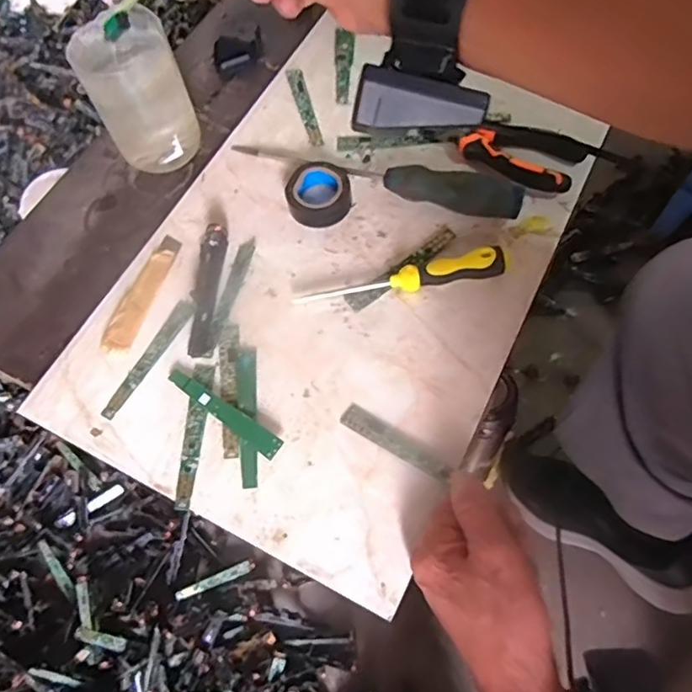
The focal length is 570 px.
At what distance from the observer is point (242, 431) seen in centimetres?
37.5

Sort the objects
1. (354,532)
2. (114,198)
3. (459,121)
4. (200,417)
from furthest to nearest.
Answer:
1. (114,198)
2. (200,417)
3. (354,532)
4. (459,121)

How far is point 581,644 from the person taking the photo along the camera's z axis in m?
0.71

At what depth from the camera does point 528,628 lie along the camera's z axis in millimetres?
277

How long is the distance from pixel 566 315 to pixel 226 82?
60.3 cm

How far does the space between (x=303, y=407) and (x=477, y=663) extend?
184 millimetres

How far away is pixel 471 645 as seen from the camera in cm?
28.7

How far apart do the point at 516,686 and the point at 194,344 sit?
11.43 inches

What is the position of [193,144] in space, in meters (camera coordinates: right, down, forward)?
(-0.136, -0.179, 0.512)

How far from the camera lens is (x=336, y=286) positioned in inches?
16.94

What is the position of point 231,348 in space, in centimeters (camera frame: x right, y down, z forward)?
(-8.3, 0.2, 41.3)

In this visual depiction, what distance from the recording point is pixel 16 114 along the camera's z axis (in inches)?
42.32

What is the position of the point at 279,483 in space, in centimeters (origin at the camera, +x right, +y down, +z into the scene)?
(-4.3, 8.9, 36.7)

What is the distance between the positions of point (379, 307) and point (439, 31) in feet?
0.62

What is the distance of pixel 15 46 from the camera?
1.13 metres

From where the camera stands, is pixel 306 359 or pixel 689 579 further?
pixel 689 579

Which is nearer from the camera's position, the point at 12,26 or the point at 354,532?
the point at 354,532

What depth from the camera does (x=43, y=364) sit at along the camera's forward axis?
1.408 ft

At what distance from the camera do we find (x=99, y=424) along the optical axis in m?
0.39

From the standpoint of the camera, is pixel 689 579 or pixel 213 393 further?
pixel 689 579

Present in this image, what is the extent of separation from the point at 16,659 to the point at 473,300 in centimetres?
69.9

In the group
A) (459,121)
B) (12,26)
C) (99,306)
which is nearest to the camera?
(459,121)

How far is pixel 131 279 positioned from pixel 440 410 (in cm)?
25.5
